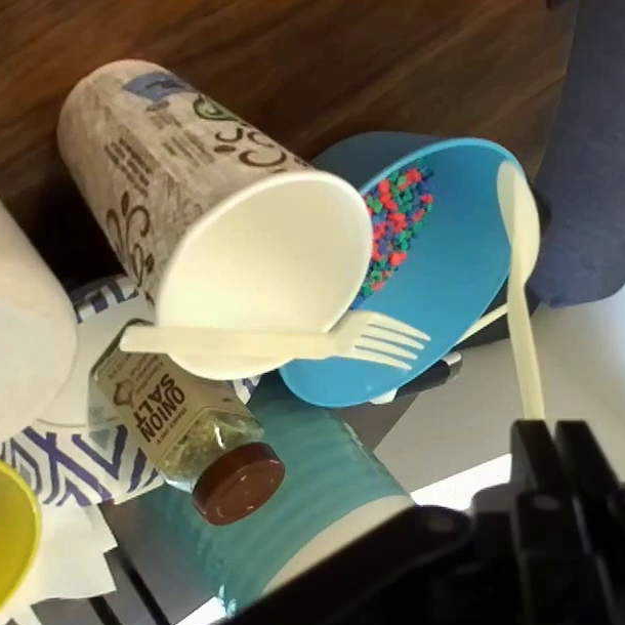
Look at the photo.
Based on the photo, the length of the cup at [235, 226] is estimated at 13.4 cm.
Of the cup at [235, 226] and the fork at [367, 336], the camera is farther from the fork.
